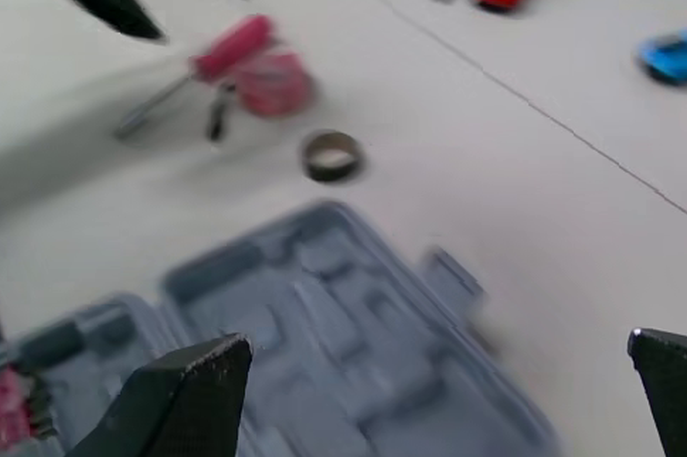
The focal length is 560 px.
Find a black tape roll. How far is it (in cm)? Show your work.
Position in the image: (325, 170)
Endpoints: (303, 165), (359, 146)
Size in the image = sqrt((359 - 303)^2 + (165 - 146)^2) = 59 px
Real size ≈ 4.3 cm
Depth = focal length * real size / size in the image = 560 * 4.3 / 59 = 40.8 cm
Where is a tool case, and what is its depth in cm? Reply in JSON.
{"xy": [387, 437], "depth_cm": 26.2}
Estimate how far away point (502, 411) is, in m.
0.263
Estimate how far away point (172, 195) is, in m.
0.369
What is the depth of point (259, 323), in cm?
29.8
